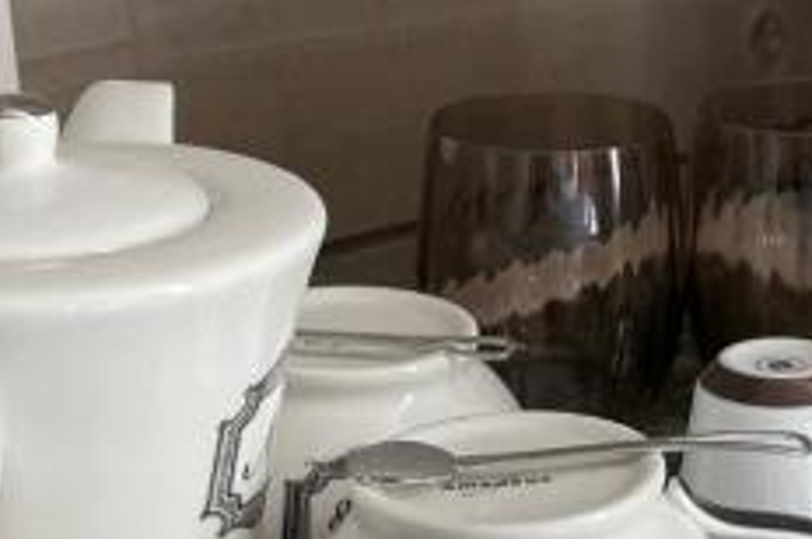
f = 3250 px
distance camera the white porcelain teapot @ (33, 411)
It's about 74.9cm away.

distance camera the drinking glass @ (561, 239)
It's about 98.1cm away.

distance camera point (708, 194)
It's about 101.4cm away.

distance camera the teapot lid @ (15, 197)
It's about 77.3cm away.

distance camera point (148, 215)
It's about 77.4cm away.

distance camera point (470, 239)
It's about 99.1cm away.

